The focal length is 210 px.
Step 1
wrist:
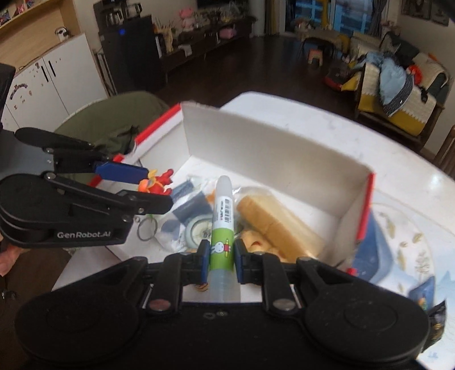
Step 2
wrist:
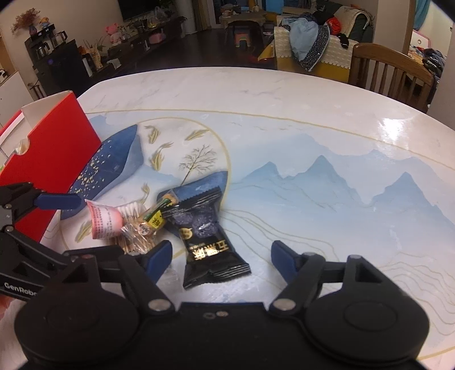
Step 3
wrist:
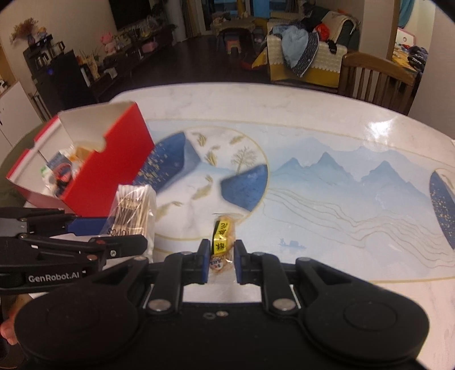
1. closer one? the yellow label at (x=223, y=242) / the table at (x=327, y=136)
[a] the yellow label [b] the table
[a] the yellow label
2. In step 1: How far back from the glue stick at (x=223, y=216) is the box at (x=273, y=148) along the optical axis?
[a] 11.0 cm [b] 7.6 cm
[a] 11.0 cm
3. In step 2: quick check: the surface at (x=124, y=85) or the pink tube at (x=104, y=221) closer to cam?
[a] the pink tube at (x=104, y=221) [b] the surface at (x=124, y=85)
[a] the pink tube at (x=104, y=221)
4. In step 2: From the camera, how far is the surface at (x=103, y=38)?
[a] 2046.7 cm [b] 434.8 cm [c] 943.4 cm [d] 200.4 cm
[d] 200.4 cm
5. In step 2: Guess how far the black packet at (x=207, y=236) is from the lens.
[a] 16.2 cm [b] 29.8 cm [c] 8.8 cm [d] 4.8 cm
[a] 16.2 cm
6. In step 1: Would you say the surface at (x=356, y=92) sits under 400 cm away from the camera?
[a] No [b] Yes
[b] Yes
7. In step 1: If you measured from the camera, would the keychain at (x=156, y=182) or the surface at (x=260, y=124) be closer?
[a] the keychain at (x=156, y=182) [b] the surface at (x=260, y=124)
[a] the keychain at (x=156, y=182)
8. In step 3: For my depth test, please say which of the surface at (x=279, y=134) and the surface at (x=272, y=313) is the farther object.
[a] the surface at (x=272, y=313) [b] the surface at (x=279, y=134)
[b] the surface at (x=279, y=134)
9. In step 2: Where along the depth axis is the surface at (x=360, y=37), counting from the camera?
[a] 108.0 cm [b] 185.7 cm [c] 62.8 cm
[a] 108.0 cm
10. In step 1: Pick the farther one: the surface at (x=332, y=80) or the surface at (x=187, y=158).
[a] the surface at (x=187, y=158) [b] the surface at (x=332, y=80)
[b] the surface at (x=332, y=80)
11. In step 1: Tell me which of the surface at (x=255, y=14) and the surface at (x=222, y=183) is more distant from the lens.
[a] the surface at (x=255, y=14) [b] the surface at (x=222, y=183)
[a] the surface at (x=255, y=14)
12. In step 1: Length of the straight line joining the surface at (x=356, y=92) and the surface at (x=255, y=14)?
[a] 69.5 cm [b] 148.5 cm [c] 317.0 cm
[c] 317.0 cm
